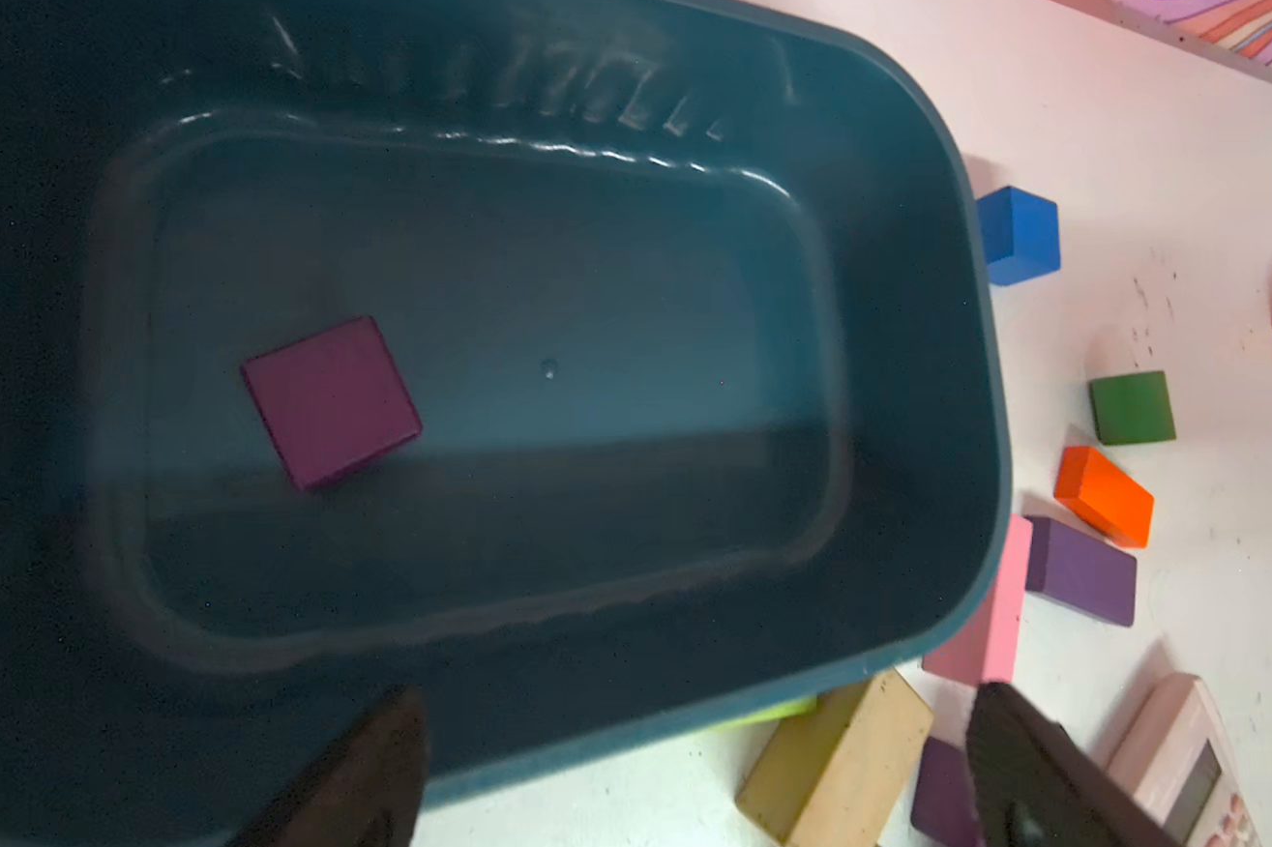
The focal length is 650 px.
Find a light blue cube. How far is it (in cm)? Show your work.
Location: (1018, 219)
Opposite edges: (1013, 187), (1028, 279)
Size in the image = sqrt((1028 - 1013)**2 + (279 - 187)**2) = 93 px
True size ~ 3.7 cm
Distance from the camera = focal length * true size / size in the image = 650 * 3.7 / 93 = 25.9 cm
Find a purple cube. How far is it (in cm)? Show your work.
Location: (328, 388)
Opposite edges: (304, 339), (362, 466)
Size in the image = sqrt((362 - 304)**2 + (466 - 339)**2) = 140 px
True size ~ 3.0 cm
Distance from the camera = focal length * true size / size in the image = 650 * 3.0 / 140 = 13.9 cm
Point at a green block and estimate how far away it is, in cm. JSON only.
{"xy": [1134, 417], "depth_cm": 29.9}
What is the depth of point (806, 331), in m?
0.242
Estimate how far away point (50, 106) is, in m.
0.135
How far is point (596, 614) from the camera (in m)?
0.190
